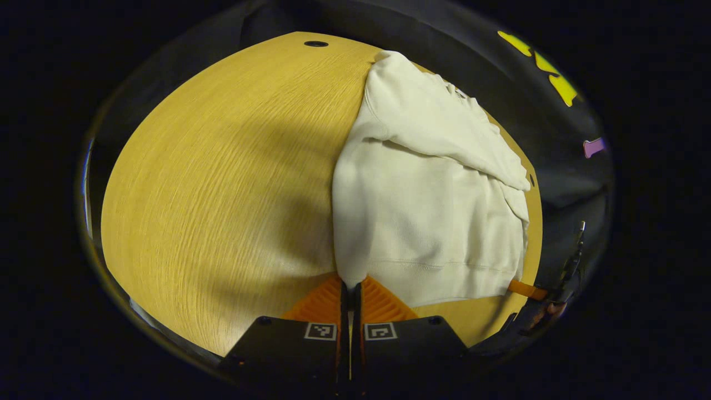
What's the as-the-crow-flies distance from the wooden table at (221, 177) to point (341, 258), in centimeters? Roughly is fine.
approx. 13 cm
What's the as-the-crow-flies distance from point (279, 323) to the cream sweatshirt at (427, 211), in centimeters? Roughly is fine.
approx. 16 cm
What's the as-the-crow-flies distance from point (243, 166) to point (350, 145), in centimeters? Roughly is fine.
approx. 10 cm
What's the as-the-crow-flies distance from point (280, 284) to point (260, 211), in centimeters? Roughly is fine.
approx. 7 cm
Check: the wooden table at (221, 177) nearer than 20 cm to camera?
yes
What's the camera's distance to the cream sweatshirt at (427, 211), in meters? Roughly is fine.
approx. 0.16 m
